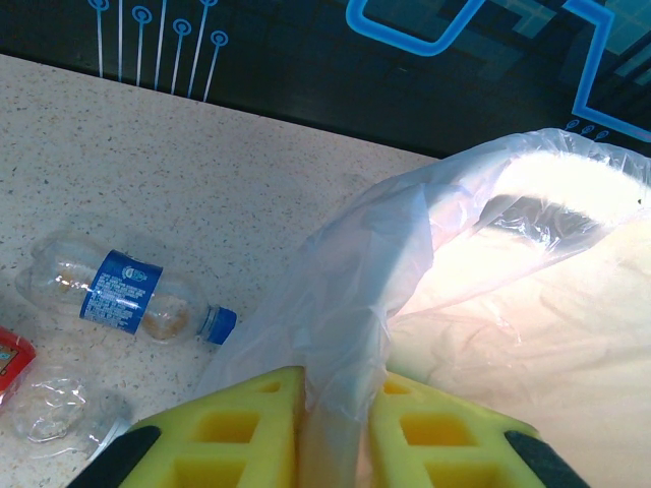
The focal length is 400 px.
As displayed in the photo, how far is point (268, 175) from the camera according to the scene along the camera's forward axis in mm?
463

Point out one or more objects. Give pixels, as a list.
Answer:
- clear bag liner (357, 296)

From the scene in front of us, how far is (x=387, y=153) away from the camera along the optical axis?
572mm

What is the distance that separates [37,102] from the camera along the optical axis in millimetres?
382

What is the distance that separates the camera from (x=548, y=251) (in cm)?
20.0

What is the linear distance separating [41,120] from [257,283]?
26.0cm

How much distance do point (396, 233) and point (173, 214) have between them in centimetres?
34.1

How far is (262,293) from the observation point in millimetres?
397

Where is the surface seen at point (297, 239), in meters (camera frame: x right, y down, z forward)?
(-0.031, -0.004, 0.443)

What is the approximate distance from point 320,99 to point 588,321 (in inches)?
14.94

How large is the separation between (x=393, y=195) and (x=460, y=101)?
1.554 ft

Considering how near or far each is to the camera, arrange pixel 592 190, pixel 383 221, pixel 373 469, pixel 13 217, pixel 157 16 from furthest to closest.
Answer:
pixel 157 16 → pixel 13 217 → pixel 592 190 → pixel 383 221 → pixel 373 469

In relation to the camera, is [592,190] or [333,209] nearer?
[592,190]

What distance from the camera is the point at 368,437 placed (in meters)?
0.066

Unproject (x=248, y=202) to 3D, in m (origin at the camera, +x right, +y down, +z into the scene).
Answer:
(-0.084, -0.045, 0.436)

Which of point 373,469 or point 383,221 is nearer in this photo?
point 373,469

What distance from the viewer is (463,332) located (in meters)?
0.261

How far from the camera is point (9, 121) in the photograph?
1.193ft
